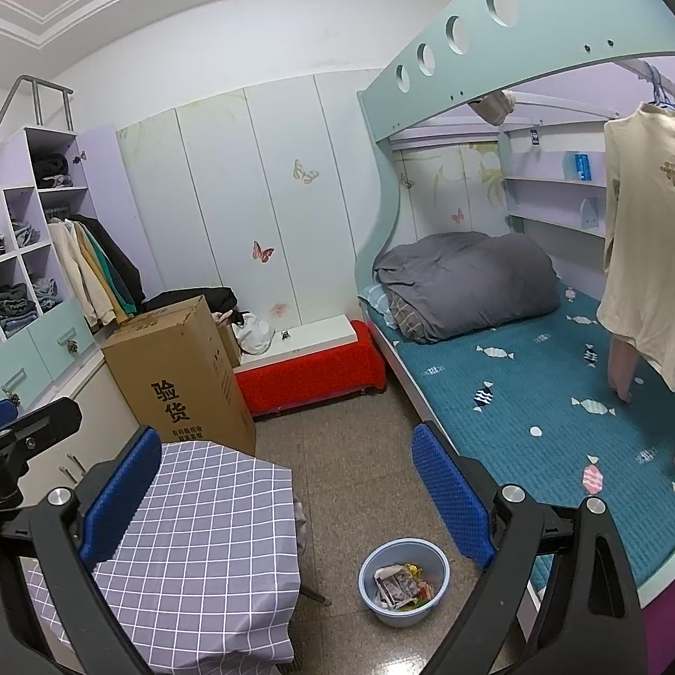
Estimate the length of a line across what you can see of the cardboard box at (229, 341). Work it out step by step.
Physical span ≈ 22.9 cm
Endpoints: (223, 325), (239, 365)
Span in pixels = √((239 - 223)² + (365 - 325)²) = 43 px
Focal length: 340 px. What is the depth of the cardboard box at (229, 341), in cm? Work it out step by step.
Depth = focal length · physical span / span in pixels = 340 · 22.9 / 43 = 181.1 cm
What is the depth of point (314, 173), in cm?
168.9
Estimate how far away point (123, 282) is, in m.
1.491
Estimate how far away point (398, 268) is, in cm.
162.6
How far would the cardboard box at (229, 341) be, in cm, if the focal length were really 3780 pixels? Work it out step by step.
Depth = focal length · physical span / span in pixels = 3780 · 22.9 / 43 = 2013.1 cm
